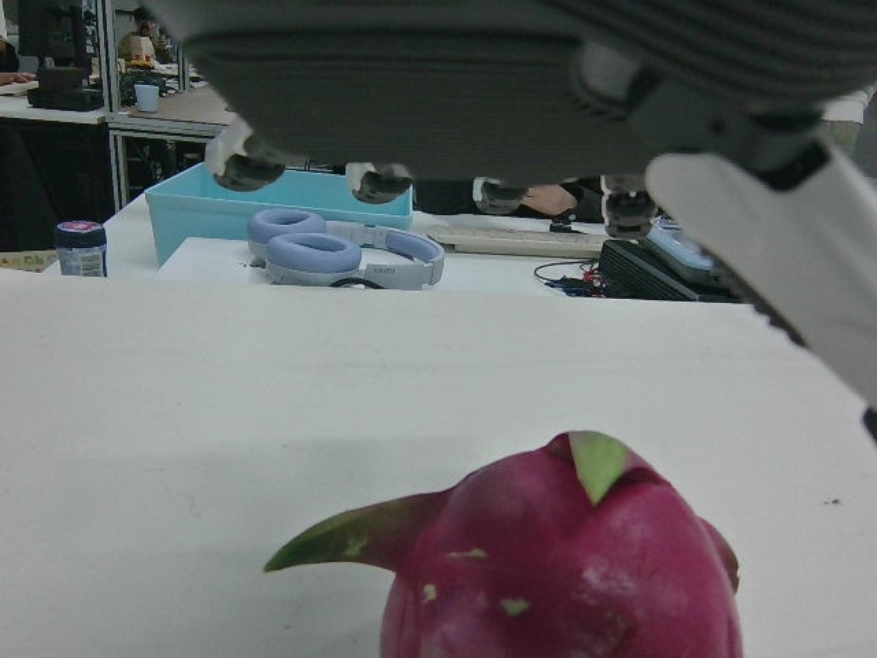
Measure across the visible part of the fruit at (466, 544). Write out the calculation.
Actual span ≈ 13.8 cm
Edges: (287, 544), (728, 544)
Apparent span = 728 − 287 = 441 px
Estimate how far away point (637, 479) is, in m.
0.168
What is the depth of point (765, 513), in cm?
33.9
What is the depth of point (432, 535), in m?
0.170
